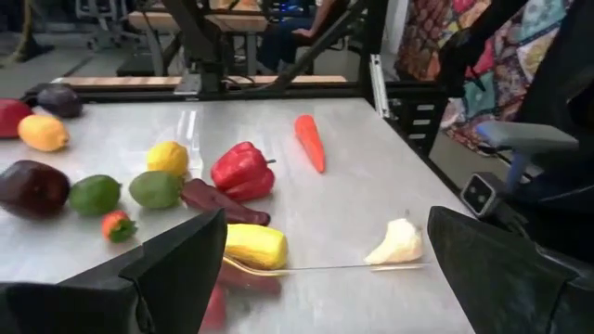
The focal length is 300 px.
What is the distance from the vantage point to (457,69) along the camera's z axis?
2.571 ft

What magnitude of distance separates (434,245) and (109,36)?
17.339ft

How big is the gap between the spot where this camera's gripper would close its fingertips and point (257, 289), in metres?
0.20

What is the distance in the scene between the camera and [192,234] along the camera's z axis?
81 mm

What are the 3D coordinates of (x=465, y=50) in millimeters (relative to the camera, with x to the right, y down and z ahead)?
(420, -303, 756)

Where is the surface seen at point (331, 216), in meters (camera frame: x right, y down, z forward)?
(0.041, 0.061, 0.389)

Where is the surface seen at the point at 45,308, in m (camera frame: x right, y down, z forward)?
(-0.034, 0.019, 0.040)

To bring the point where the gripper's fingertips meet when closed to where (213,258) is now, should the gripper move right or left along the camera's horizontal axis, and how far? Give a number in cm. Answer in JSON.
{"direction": "left", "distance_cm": 3.7}

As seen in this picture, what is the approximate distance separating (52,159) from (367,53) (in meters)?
0.65

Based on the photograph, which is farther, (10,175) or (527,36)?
(527,36)

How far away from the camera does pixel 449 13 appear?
2.79 meters

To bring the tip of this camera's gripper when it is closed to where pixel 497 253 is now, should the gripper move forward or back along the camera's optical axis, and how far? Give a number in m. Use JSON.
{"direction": "back", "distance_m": 0.036}

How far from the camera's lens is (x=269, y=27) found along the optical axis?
6.324 ft

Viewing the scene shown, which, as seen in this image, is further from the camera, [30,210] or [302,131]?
[302,131]

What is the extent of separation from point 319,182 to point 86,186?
0.30m

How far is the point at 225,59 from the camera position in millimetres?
665

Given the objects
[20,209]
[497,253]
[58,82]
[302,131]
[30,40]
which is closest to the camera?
[497,253]

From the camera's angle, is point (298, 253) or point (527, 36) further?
point (527, 36)

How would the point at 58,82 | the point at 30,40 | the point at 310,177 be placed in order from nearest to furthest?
the point at 310,177, the point at 58,82, the point at 30,40

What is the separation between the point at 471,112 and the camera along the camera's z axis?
7.778 ft

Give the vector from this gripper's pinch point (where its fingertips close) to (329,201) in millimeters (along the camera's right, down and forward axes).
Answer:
(30, 25, 305)

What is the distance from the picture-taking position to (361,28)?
2.276ft

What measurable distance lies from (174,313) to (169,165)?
37.3 cm

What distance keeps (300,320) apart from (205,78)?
0.57m

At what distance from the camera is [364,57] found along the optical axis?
714 mm

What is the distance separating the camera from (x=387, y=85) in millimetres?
795

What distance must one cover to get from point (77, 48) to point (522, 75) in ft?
16.32
